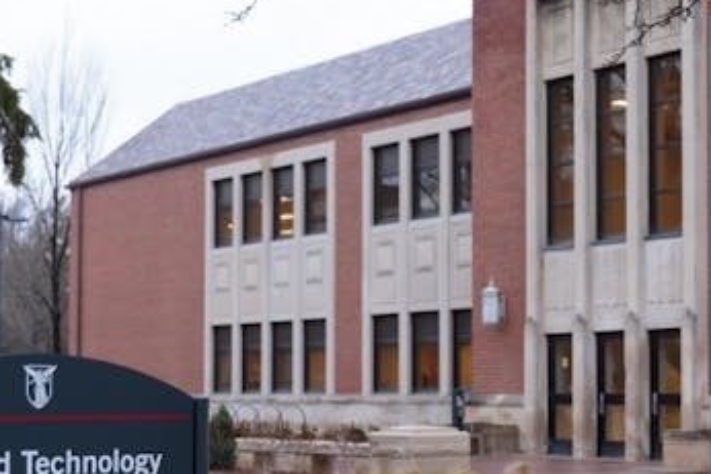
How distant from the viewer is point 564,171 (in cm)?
2823

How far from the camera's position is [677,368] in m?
25.6

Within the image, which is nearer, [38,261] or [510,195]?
[510,195]

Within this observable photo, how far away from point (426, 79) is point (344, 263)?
4534 mm

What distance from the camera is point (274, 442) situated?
965 inches

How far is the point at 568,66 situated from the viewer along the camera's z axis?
91.6ft

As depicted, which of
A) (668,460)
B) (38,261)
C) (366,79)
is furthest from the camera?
(38,261)

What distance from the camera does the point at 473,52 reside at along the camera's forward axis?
100 ft

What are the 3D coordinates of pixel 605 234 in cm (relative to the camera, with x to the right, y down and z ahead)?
(437, -4, 2727)

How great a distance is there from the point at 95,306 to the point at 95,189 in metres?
3.28

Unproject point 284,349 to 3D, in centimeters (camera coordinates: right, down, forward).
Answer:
(-168, 270, 3762)

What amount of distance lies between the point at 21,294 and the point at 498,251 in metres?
31.3

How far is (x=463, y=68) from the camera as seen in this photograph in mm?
34102

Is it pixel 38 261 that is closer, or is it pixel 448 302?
pixel 448 302

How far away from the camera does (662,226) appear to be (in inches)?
1026

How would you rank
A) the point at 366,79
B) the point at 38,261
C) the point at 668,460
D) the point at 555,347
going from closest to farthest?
the point at 668,460 → the point at 555,347 → the point at 366,79 → the point at 38,261

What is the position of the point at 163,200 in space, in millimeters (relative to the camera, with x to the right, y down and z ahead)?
(-5025, -956, 41959)

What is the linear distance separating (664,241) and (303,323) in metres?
12.9

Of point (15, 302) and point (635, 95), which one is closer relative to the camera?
point (635, 95)

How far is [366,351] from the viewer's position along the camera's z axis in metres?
34.4

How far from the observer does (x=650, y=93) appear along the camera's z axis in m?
26.4

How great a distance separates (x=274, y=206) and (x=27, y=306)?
21.3 meters

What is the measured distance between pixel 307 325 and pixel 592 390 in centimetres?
1118
